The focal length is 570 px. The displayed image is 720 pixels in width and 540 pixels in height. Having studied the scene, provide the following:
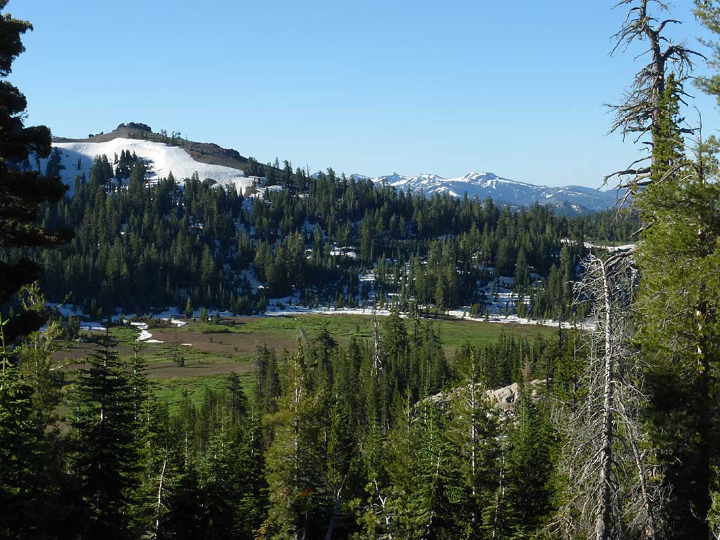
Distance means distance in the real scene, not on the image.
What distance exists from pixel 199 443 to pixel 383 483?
2861 centimetres

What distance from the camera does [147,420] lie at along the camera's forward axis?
3152cm

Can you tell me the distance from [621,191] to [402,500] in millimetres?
14791

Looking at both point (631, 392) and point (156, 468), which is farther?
point (156, 468)

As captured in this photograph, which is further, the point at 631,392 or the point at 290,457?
the point at 290,457

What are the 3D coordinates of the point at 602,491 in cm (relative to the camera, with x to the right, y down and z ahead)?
(545, 497, 1280)

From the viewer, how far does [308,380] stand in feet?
110

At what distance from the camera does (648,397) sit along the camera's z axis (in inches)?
574

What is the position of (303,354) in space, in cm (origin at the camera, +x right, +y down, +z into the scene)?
(-332, 496, 3341)

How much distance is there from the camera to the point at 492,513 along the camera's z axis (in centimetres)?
2602

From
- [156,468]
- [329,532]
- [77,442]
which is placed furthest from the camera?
[329,532]

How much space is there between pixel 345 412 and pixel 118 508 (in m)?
39.6

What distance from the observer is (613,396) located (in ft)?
41.4

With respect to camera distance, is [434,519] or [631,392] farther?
[434,519]

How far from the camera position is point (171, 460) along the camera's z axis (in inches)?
1025

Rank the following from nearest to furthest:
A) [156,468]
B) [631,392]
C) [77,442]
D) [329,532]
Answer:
[631,392]
[77,442]
[156,468]
[329,532]

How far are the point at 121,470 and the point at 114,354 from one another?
4297 mm

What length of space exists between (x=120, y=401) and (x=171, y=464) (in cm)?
614

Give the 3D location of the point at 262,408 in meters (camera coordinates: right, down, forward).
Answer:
(-11.62, 16.50, 68.19)

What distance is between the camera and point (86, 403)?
22.3 meters

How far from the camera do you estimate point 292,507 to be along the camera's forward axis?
2920cm

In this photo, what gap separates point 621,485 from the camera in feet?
42.6

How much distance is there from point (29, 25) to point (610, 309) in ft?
53.9
